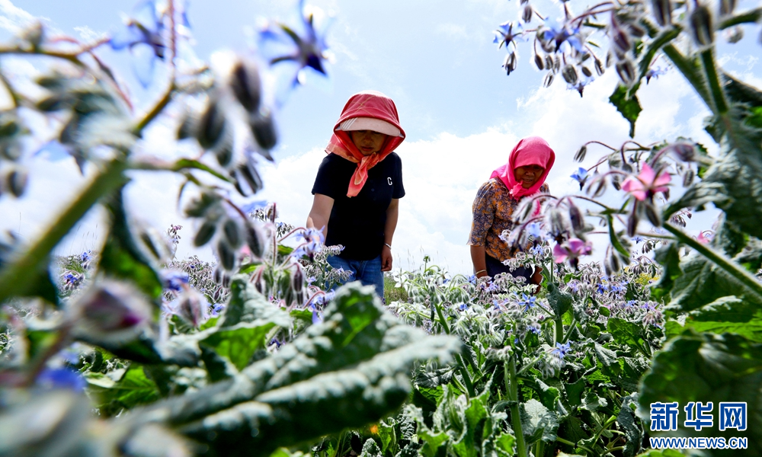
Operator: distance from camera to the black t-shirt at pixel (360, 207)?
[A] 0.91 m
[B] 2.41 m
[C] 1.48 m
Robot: [B]
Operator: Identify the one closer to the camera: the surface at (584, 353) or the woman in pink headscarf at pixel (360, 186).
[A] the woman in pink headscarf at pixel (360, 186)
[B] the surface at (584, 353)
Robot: [B]
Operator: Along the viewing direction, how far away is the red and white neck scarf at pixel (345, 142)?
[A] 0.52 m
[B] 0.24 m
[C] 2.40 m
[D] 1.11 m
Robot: [C]
